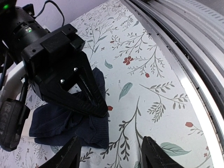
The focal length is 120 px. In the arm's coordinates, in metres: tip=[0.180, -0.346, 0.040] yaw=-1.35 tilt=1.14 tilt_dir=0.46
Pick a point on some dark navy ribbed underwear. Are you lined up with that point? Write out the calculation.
Dark navy ribbed underwear: pixel (67, 123)
Spot straight below the gripper: (127, 146)
Error right in the picture ≈ -0.085 m
Error up in the picture ≈ 0.031 m
Picture right, in the arm's axes = (cos(yaw), sin(yaw)) = (cos(-1.35), sin(-1.35)) = (0.219, -0.976)
Picture up, in the arm's axes = (-sin(yaw), cos(yaw)) = (0.976, 0.219)
Move = error right × picture right + error up × picture up = -0.085 × (0.219, -0.976) + 0.031 × (0.976, 0.219) = (0.012, 0.090) m
Goal = tip + move = (0.180, -0.346) + (0.012, 0.090) = (0.192, -0.256) m
Distance to move = √(0.012² + 0.090²) = 0.091 m
Lined up (within 0.02 m)? 0.091 ≥ 0.02, so no
